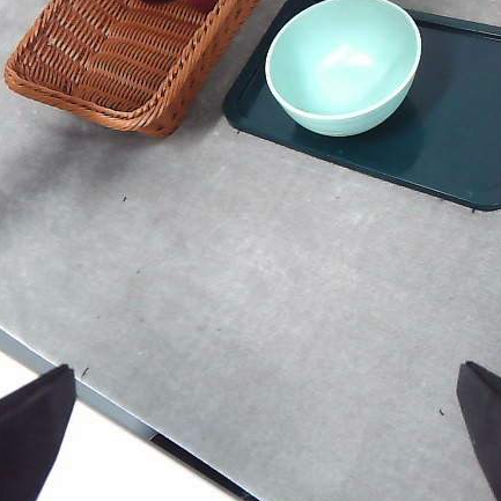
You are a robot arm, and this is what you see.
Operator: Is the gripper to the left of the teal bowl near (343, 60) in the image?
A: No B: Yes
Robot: B
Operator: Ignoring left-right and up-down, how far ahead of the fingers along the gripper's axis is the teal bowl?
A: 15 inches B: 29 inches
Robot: A
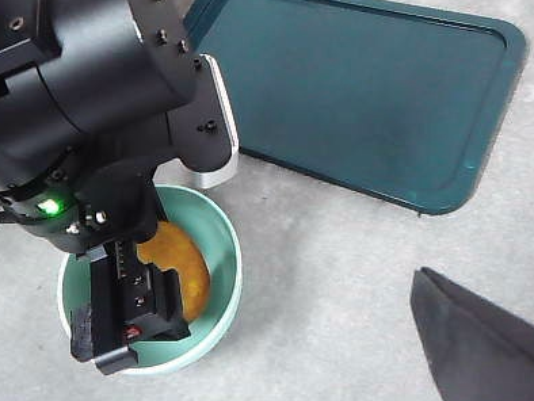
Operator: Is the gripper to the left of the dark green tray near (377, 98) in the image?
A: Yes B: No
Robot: A
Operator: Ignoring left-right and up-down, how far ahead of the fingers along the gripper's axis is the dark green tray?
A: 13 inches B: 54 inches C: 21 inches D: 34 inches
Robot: A
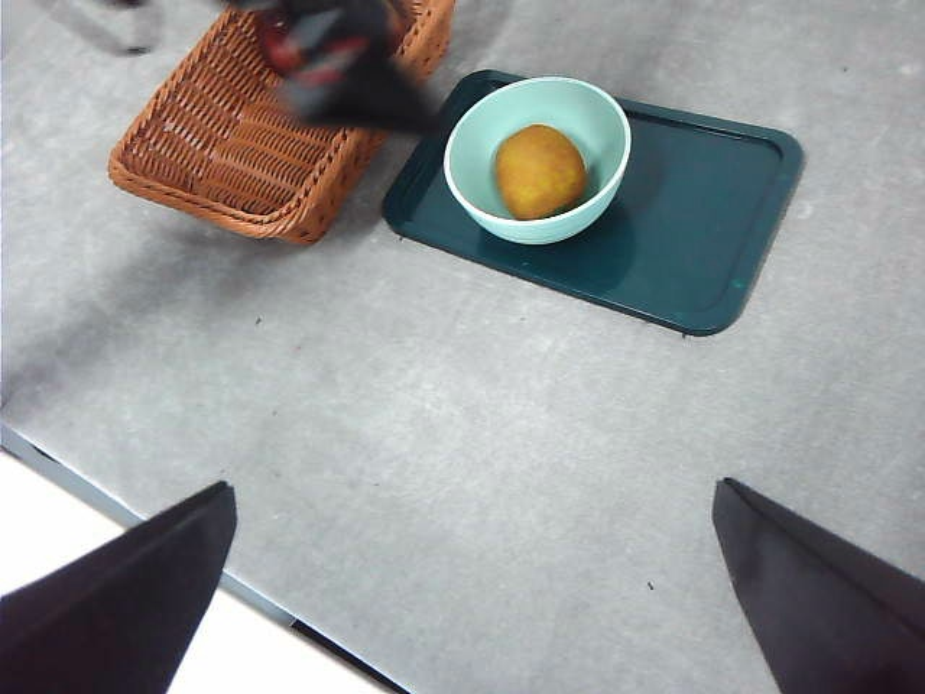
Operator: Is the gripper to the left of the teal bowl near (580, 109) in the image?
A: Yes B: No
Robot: A
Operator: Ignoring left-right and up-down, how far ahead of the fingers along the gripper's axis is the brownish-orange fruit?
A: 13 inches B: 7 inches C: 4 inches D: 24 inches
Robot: A
